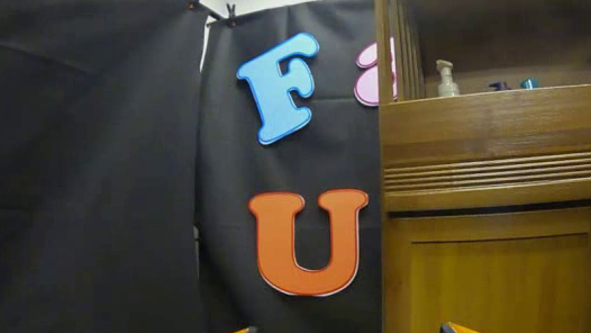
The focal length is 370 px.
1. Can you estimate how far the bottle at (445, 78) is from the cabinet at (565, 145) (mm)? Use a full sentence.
The bottle at (445, 78) lies at a distance from the cabinet at (565, 145) of about 463 mm.
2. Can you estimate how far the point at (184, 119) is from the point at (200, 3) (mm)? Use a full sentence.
The point at (184, 119) lies at a distance from the point at (200, 3) of about 474 mm.
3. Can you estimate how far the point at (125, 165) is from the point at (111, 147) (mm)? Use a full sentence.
The point at (125, 165) lies at a distance from the point at (111, 147) of about 58 mm.
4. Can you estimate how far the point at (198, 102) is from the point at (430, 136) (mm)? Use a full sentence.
The point at (198, 102) lies at a distance from the point at (430, 136) of about 780 mm.
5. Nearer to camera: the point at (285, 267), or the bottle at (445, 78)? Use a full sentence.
Between the point at (285, 267) and the bottle at (445, 78), the one more in the foreground is the bottle at (445, 78).
